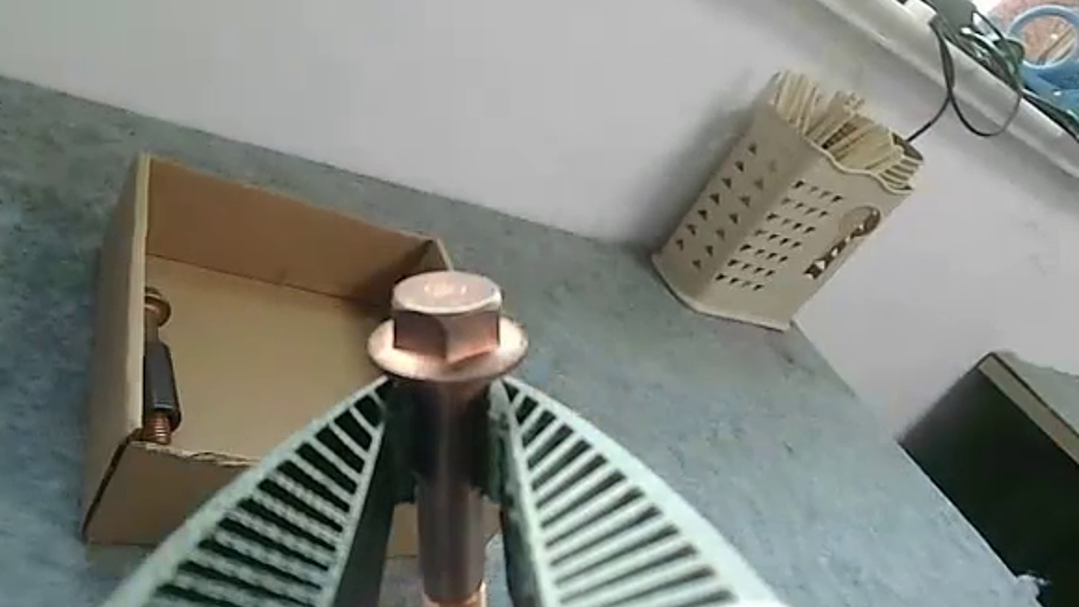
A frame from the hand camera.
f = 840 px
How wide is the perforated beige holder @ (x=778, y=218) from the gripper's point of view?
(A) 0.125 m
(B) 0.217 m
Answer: B
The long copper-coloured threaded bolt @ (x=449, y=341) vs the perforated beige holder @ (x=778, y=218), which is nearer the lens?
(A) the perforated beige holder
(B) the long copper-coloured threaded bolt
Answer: B
